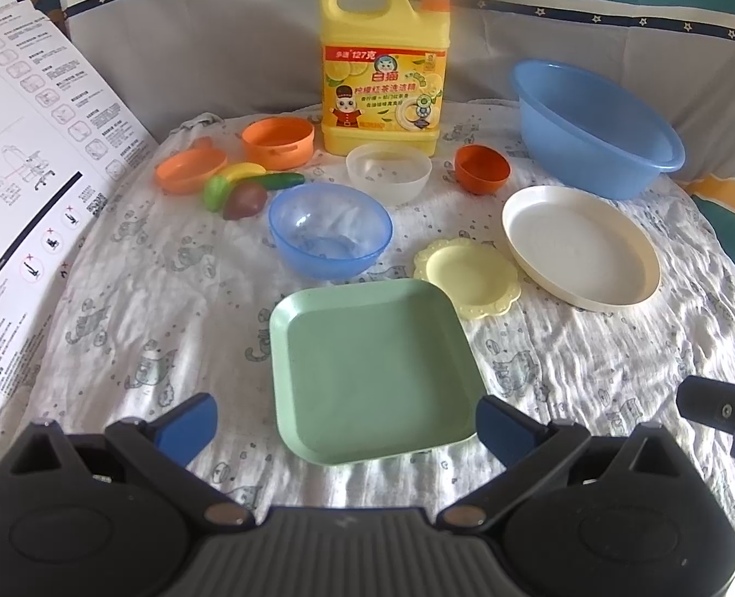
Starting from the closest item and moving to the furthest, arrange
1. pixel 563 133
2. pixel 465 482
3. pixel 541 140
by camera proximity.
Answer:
1. pixel 465 482
2. pixel 563 133
3. pixel 541 140

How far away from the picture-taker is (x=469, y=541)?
5.4 cm

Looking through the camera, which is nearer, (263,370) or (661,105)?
(263,370)

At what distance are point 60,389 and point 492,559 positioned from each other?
1.169ft

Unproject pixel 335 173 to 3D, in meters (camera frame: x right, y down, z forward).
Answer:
(-0.036, -0.147, 0.460)

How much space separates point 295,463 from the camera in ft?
0.794

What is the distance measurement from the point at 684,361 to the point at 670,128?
383 millimetres

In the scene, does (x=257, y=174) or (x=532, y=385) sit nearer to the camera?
(x=532, y=385)

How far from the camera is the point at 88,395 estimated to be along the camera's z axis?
0.872ft

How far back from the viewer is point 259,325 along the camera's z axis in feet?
1.033

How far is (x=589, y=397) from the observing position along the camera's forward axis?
0.277 meters

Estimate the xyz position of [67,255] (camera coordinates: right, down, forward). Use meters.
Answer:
(-0.359, -0.053, 0.387)

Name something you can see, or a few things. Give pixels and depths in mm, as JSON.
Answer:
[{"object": "detergent jug", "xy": [384, 72], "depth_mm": 411}, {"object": "blue bowl", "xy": [330, 230], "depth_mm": 391}, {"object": "green square plate", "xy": [368, 364], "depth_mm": 293}]

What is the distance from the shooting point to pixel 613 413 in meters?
0.266

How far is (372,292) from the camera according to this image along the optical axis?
1.079ft

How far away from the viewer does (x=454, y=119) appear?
21.37 inches

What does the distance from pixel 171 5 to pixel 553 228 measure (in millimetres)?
644

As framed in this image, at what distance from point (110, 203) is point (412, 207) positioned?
15.46 inches
